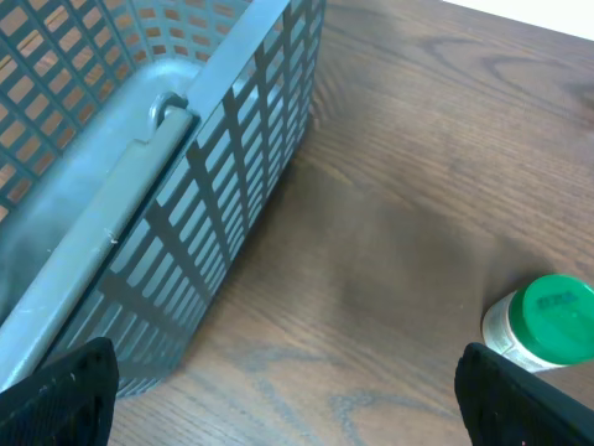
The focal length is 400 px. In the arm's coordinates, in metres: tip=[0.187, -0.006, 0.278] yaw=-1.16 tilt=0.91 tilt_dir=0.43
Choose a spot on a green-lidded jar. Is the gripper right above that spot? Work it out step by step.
Green-lidded jar: pixel (550, 323)
Where the gripper would land: (290, 405)
Gap right in the picture ≈ 0.195 m
Gap up in the picture ≈ 0.055 m
Picture right, in the arm's axes = (cos(yaw), sin(yaw)) = (cos(-1.16), sin(-1.16)) = (0.399, -0.917)
Picture up, in the arm's axes = (-sin(yaw), cos(yaw)) = (0.917, 0.399)
Move = gap right × picture right + gap up × picture up = 0.195 × (0.399, -0.917) + 0.055 × (0.917, 0.399) = (0.128, -0.157) m
Goal = tip + move = (0.187, -0.006) + (0.128, -0.157) = (0.315, -0.163) m
Distance to move = √(0.128² + (-0.157)²) = 0.203 m
Lined up (within 0.02 m)? 0.203 ≥ 0.02, so no
